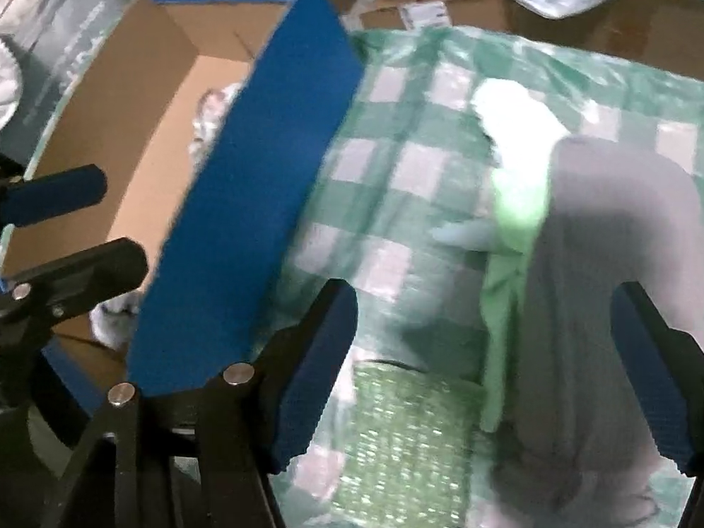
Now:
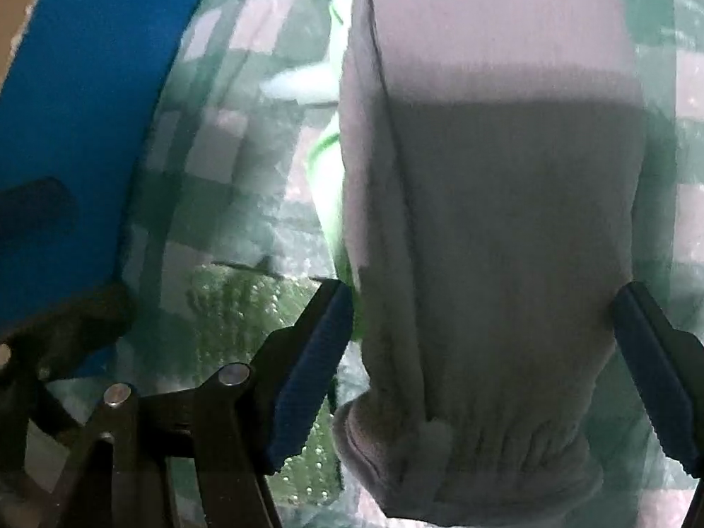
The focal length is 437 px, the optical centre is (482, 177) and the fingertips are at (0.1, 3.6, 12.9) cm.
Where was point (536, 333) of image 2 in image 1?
[638, 417]
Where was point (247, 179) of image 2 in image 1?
[409, 299]
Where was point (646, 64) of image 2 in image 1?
[703, 239]
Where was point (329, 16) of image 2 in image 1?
[477, 175]
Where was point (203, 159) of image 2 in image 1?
[370, 279]
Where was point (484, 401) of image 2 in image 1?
[612, 461]
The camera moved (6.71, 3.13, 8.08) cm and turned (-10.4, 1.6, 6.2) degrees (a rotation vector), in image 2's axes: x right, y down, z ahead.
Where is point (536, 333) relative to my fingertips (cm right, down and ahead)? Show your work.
Same point in image 1: (638, 417)
Lens distortion: too large to triangulate
Depth by eye ~ 11.4 cm
Right of the camera ~ 1.5 cm
Down from the camera ~ 4.3 cm
From the fingertips = (right, down, depth) - fingertips = (1.5, 4.3, 11.4) - (0.1, 3.6, 12.9) = (1.4, 0.7, -1.5) cm
Between the fingers? yes
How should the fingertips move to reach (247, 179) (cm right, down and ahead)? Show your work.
Same point in image 1: (409, 299)
Lens distortion: too large to triangulate
Depth by eye ~ 18.8 cm
Right of the camera ~ -11.3 cm
Down from the camera ~ 0.1 cm
From the fingertips = (right, down, depth) - fingertips = (-11.3, 0.1, 18.8) - (0.1, 3.6, 12.9) = (-11.4, -3.5, 5.9) cm
Between the fingers? no
